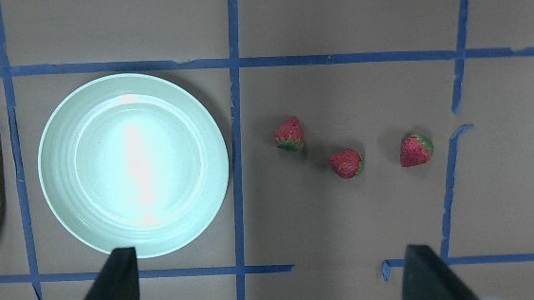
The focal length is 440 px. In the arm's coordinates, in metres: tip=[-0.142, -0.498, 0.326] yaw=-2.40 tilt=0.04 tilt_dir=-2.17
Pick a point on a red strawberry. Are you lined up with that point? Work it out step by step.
Red strawberry: at (416, 146)
Spot straight below the gripper: (244, 126)
Gap right in the image: about 0.178 m
Gap up in the image: about -0.021 m
Image right, in the arm's axes = (cos(yaw), sin(yaw)) = (cos(-2.40), sin(-2.40)) = (-0.737, -0.675)
Image up, in the arm's axes = (-sin(yaw), cos(yaw)) = (0.675, -0.737)
Move = gap right * image right + gap up * image up = 0.178 * (-0.737, -0.675) + (-0.021) * (0.675, -0.737) = (-0.145, -0.105) m
New position = tip + move = (-0.142, -0.498) + (-0.145, -0.105) = (-0.287, -0.603) m
Distance to move = sqrt((-0.145)^2 + (-0.105)^2) = 0.179 m
Lined up (within 0.02 m)? 0.179 >= 0.02, so no
